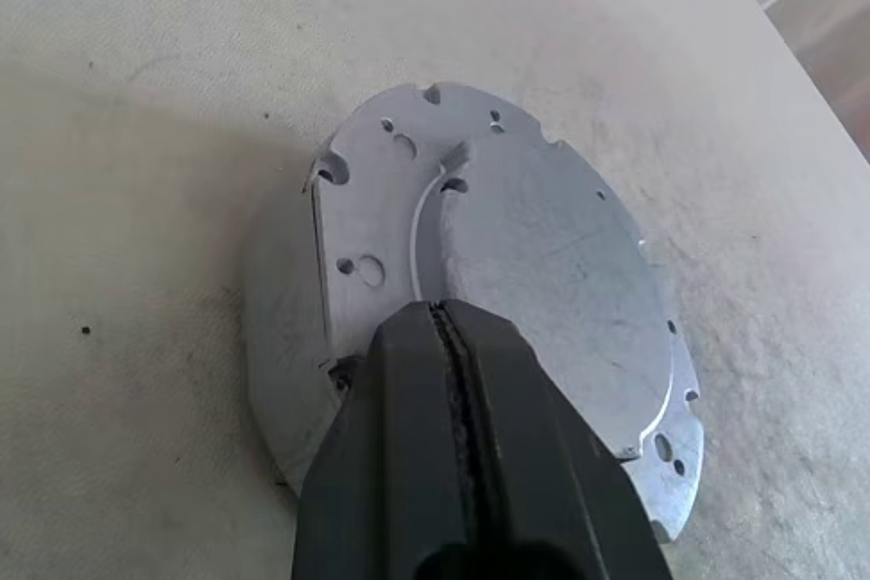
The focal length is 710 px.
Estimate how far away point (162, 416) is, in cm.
11.2
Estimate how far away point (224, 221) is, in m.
0.137
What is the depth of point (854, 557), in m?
0.224
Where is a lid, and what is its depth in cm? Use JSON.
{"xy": [534, 247], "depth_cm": 12.6}
